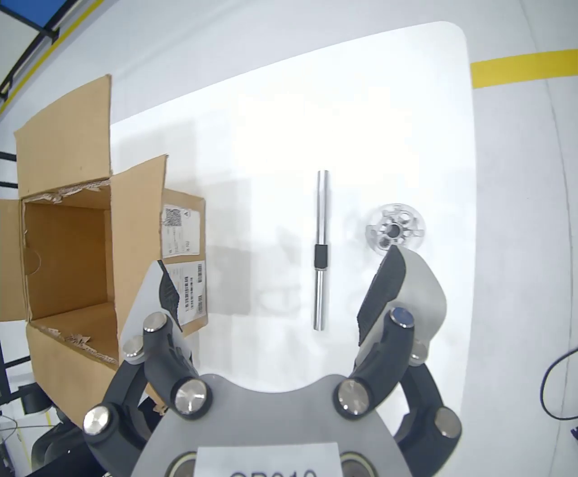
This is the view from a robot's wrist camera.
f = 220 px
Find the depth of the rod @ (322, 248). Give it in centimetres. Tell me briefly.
Depth: 30.6 centimetres.
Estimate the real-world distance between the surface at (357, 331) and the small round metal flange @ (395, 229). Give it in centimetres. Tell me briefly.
Estimated: 15.6 centimetres.
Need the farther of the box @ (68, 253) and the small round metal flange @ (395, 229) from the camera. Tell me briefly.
Looks like the box.
